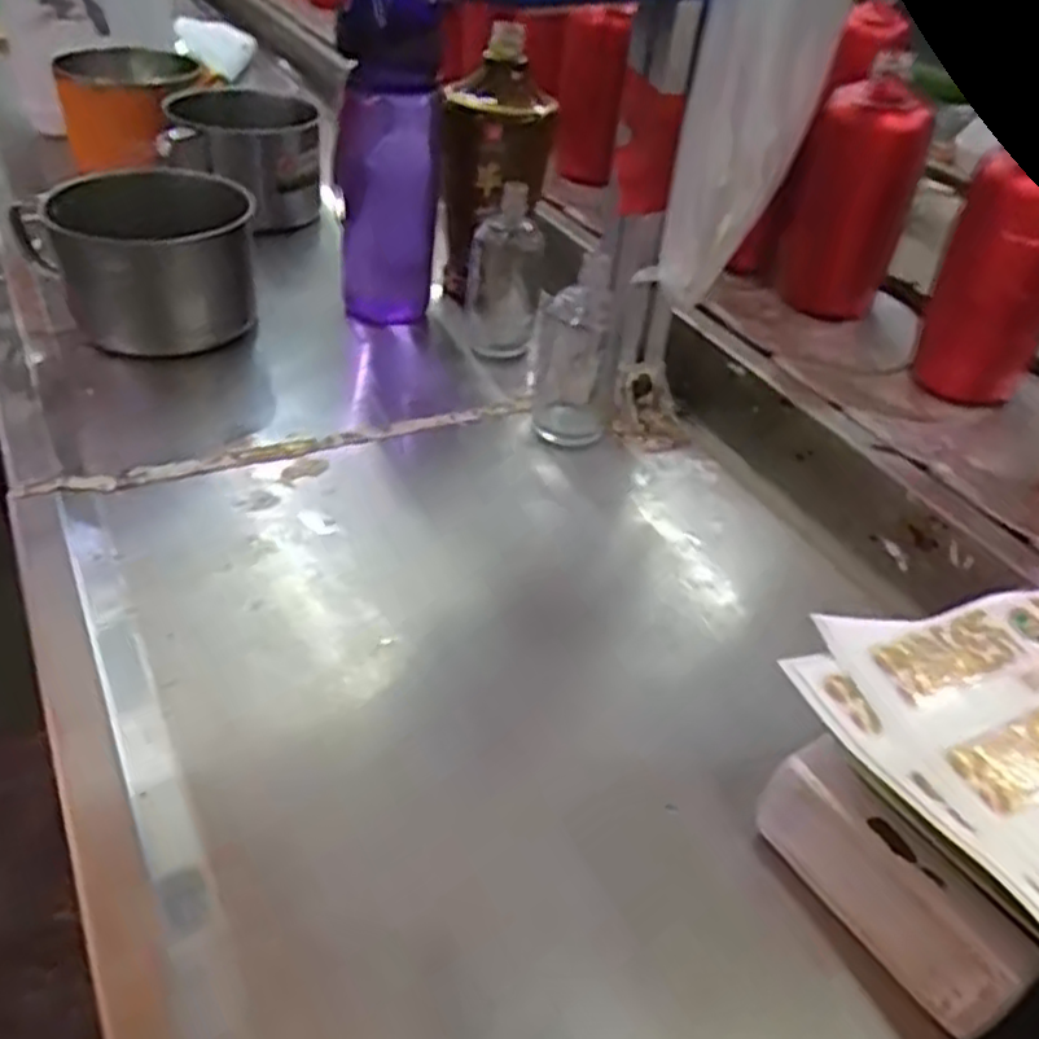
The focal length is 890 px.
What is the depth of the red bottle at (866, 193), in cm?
71.2
